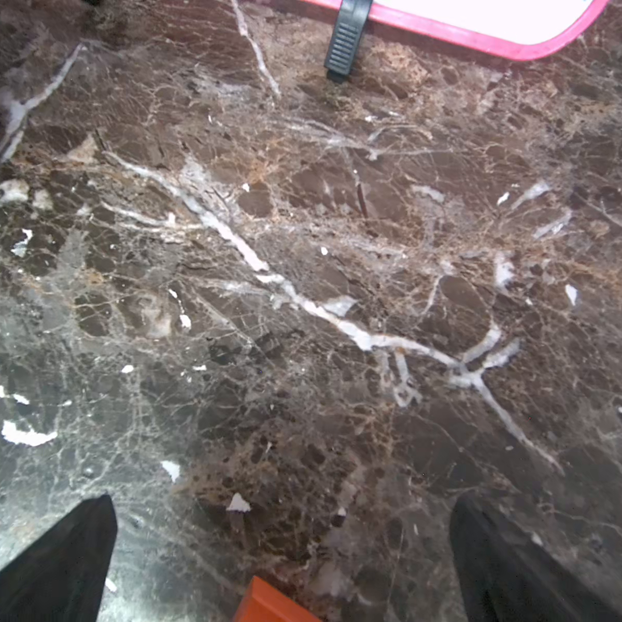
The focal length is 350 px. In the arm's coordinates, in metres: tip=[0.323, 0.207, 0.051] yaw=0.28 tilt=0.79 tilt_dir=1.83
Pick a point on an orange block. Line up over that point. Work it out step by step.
Orange block: at (270, 604)
Going straight down, the gripper lands at: (278, 495)
Error right in the image ≈ -0.003 m
Error up in the image ≈ -0.028 m
Image right, in the arm's axes = (cos(yaw), sin(yaw)) = (cos(0.28), sin(0.28)) = (0.961, 0.276)
Image up, in the arm's axes = (-sin(yaw), cos(yaw)) = (-0.276, 0.961)
Move = error right × image right + error up × image up = -0.003 × (0.961, 0.276) + (-0.028) × (-0.276, 0.961) = (0.005, -0.028) m
New position = tip + move = (0.323, 0.207) + (0.005, -0.028) = (0.328, 0.179) m
Distance to move = √(0.005² + (-0.028)²) = 0.028 m
Lined up before the move (within 0.02 m)? 0.028 ≥ 0.02, so no
